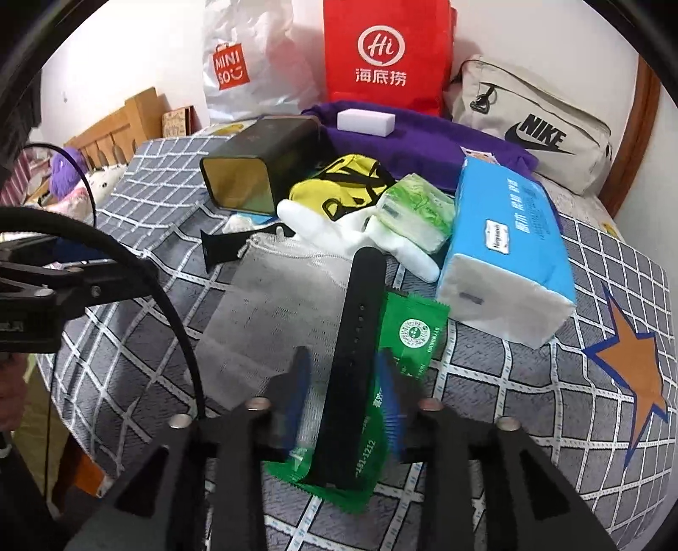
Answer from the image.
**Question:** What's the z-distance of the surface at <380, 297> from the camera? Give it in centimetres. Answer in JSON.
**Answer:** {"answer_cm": 14.3}

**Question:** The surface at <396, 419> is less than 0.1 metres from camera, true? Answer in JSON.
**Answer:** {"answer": true}

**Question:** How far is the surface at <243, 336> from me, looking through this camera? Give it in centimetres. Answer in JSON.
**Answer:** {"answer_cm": 15.3}

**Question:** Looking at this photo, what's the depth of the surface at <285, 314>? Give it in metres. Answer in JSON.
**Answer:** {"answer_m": 0.162}

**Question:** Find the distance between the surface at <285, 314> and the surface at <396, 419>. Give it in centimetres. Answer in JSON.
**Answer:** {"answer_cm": 10.6}

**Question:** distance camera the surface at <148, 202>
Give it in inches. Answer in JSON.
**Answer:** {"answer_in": 10.1}

